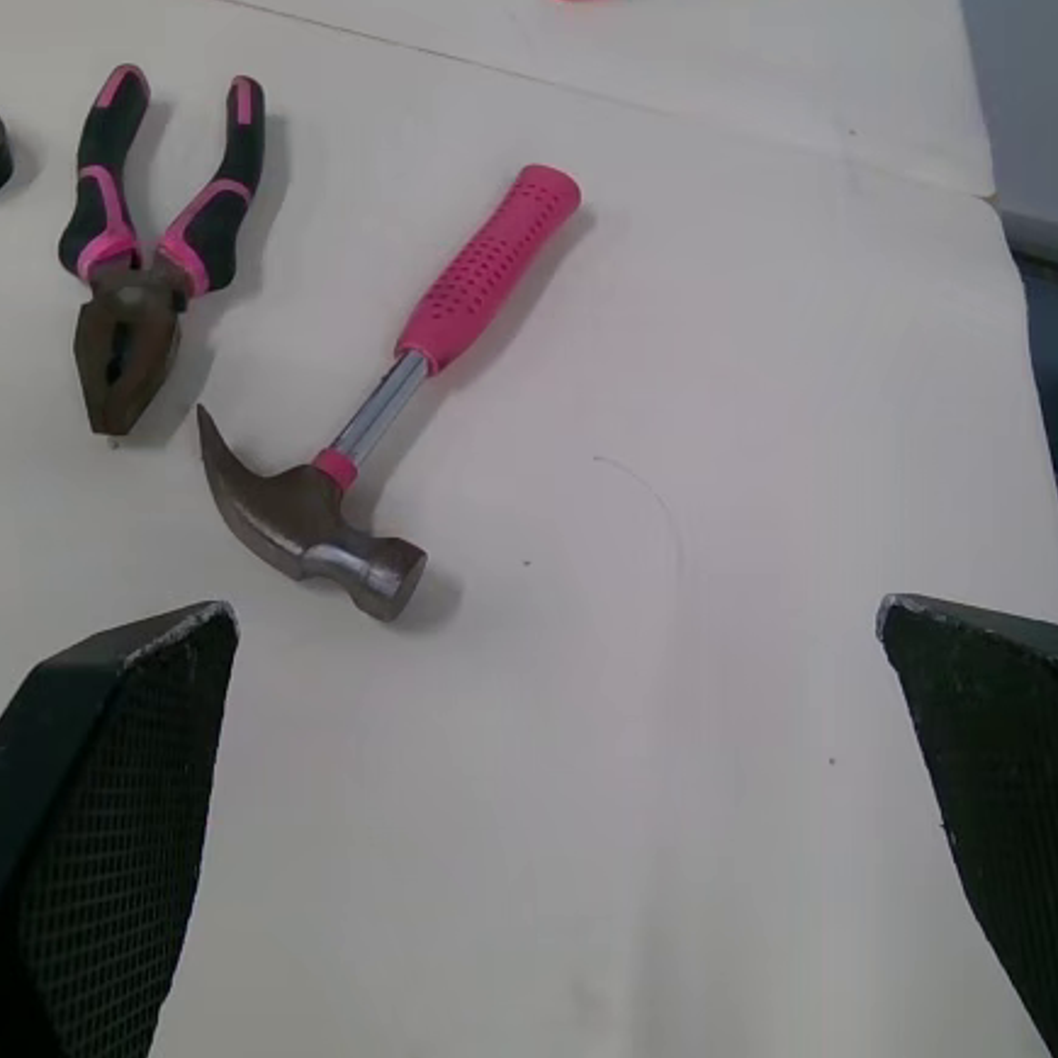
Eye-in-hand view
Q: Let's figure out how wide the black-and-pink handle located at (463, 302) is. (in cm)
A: Just about 1.9 centimeters.
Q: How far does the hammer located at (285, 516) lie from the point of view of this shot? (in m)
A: That's 0.235 meters.
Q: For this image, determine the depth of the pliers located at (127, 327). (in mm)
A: 258 millimeters.
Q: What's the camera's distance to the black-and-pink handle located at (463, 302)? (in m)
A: Approximately 0.280 meters.
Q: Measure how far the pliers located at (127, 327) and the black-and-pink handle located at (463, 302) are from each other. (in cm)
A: About 9.5 centimeters apart.
